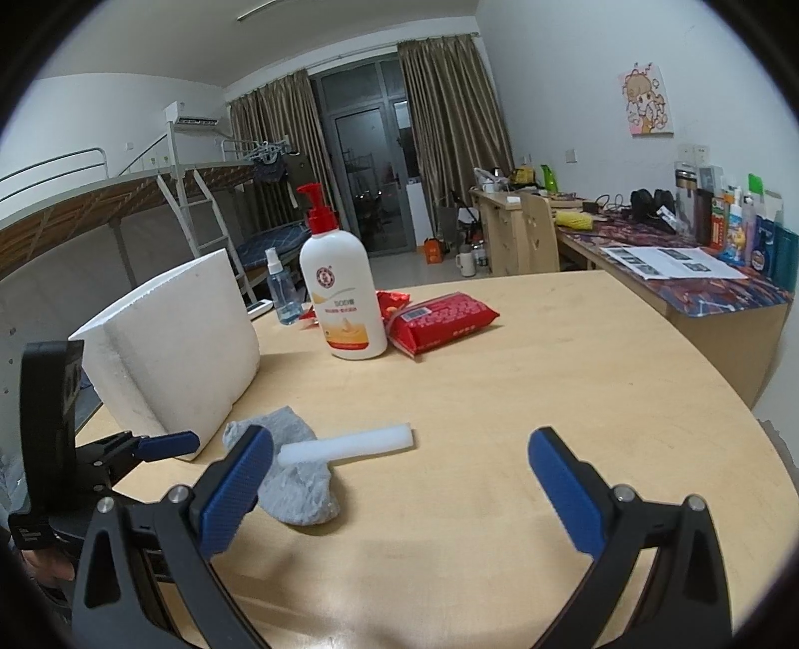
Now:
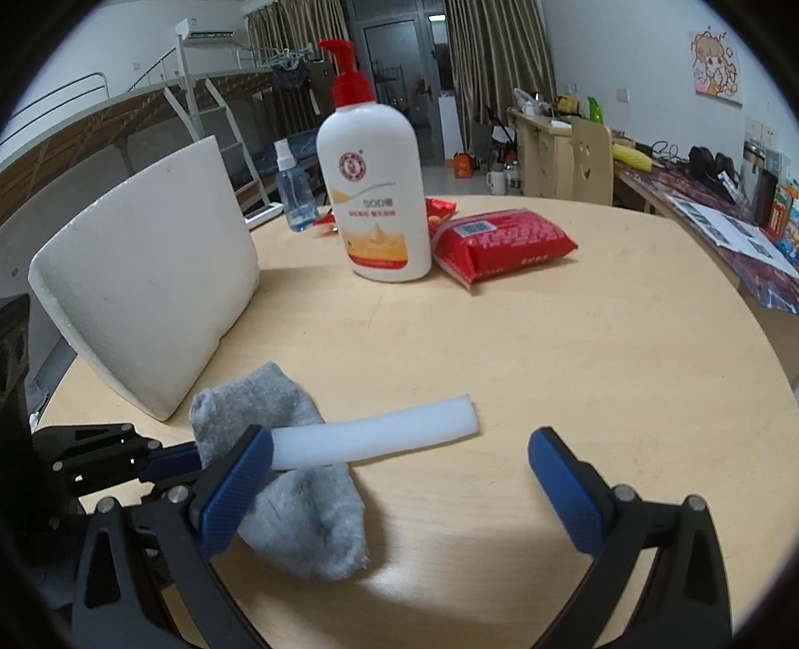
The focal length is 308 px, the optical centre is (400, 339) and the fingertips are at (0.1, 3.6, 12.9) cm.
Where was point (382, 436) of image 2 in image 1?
[351, 446]
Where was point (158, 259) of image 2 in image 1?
[190, 338]
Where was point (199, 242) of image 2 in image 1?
[218, 329]
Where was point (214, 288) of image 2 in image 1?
[229, 364]
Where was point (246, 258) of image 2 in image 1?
[250, 342]
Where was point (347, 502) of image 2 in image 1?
[320, 473]
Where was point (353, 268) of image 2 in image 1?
[331, 352]
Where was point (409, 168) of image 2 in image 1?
[363, 277]
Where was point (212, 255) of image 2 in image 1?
[227, 339]
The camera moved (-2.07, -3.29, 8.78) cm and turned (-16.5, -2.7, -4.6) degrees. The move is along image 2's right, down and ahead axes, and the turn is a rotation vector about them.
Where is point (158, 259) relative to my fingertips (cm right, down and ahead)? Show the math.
In image 1: (190, 338)
Lens distortion: too large to triangulate
Depth ≈ 15.9 cm
Right of the camera ≈ -16.8 cm
Down from the camera ≈ -5.6 cm
From the fingertips = (right, down, depth) − fingertips = (-16.8, -5.6, 15.9) − (0.1, 3.6, 12.9) = (-16.9, -9.2, 3.0) cm
Would closing now pinch that exact spot? no
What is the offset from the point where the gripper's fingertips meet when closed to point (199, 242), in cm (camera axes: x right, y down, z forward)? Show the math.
In image 1: (218, 329)
Lens distortion: too large to triangulate
Depth ≈ 19.4 cm
Right of the camera ≈ -15.7 cm
Down from the camera ≈ -7.6 cm
From the fingertips = (right, down, depth) − fingertips = (-15.7, -7.6, 19.4) − (0.1, 3.6, 12.9) = (-15.8, -11.2, 6.5) cm
Would closing now pinch that exact spot? no
